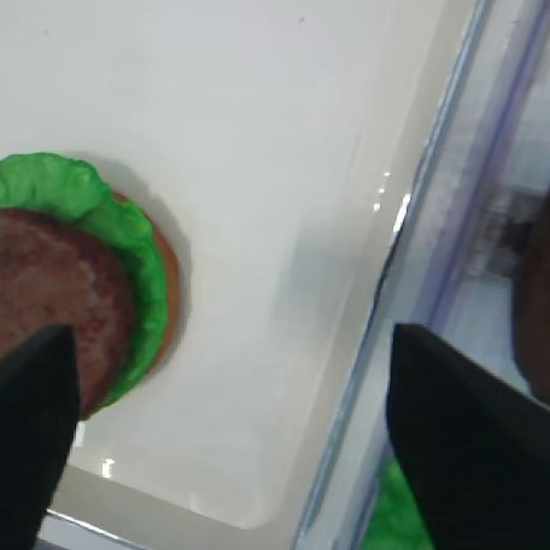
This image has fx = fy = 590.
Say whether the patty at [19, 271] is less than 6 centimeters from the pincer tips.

nope

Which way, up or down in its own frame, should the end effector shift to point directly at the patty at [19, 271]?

down

